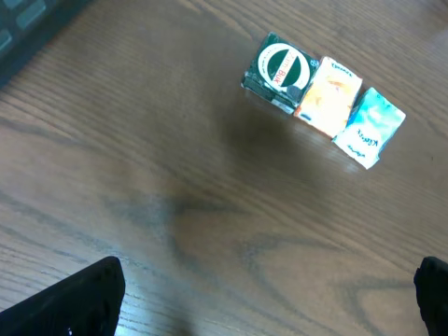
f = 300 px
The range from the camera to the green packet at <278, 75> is 305 mm.
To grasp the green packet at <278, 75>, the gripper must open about 61 mm.
